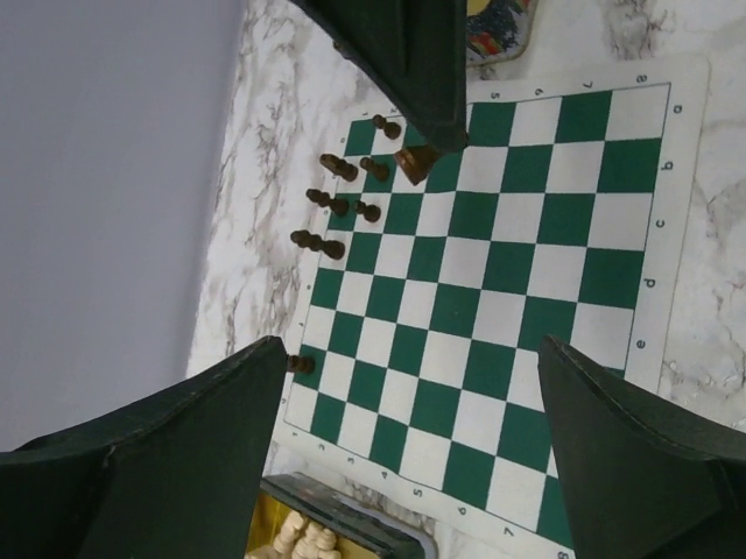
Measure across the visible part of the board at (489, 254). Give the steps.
Actual span ≈ 33.1 cm
Edge pixels: (443, 521), (520, 81)
Span in pixels = √((520 − 443)² + (521 − 81)²) = 447 px
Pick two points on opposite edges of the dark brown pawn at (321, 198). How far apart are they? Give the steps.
Actual span ≈ 4.4 cm
Edge pixels: (306, 191), (348, 211)
Span in pixels = √((348 − 306)² + (211 − 191)²) = 47 px
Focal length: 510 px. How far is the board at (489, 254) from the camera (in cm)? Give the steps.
Depth = focal length × actual span ÷ span in pixels = 510 × 33.1 ÷ 447 = 37.8 cm
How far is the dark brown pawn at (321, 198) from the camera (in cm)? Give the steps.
Depth = focal length × actual span ÷ span in pixels = 510 × 4.4 ÷ 47 = 47.7 cm
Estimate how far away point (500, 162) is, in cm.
38.6
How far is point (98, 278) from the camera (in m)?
0.535
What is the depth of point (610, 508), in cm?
9.2
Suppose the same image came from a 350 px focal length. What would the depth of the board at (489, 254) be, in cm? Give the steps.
Depth = focal length × actual span ÷ span in pixels = 350 × 33.1 ÷ 447 = 25.9 cm
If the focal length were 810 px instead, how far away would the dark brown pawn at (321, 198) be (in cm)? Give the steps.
Depth = focal length × actual span ÷ span in pixels = 810 × 4.4 ÷ 47 = 75.8 cm
